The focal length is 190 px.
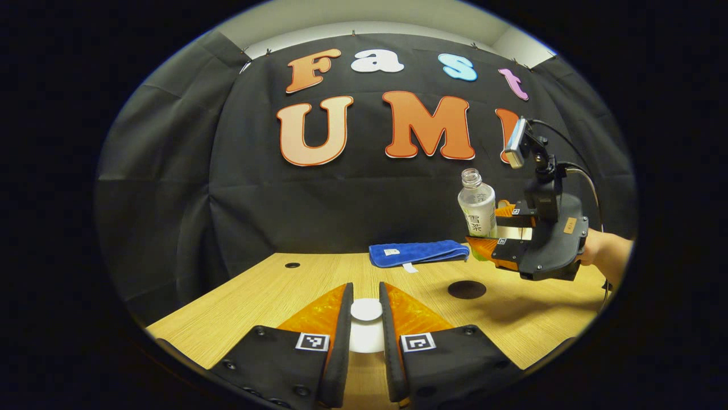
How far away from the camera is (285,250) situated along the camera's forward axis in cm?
68.6

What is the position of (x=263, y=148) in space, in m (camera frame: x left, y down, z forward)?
(0.399, -0.267, 0.603)

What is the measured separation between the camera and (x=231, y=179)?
58.1 cm

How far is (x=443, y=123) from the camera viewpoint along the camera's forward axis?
582mm

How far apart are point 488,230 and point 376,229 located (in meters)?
0.46

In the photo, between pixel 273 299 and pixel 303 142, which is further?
pixel 303 142

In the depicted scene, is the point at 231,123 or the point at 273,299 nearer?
the point at 273,299

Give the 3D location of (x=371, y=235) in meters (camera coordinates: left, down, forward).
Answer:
(-0.026, 0.118, 0.681)

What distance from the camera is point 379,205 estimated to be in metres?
0.66

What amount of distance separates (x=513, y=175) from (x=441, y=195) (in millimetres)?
353

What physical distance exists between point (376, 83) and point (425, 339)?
0.83 meters

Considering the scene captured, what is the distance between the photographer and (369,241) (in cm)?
68.6

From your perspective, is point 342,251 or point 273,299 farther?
point 342,251

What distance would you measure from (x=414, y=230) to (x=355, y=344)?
62.2 centimetres

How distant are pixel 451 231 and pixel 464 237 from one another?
71mm

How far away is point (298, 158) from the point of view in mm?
627

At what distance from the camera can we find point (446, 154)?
59.9 cm

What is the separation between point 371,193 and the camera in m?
0.65

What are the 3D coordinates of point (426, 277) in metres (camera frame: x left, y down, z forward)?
(-0.171, 0.218, 0.453)

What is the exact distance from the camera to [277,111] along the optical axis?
585mm

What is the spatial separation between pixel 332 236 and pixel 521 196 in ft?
2.67
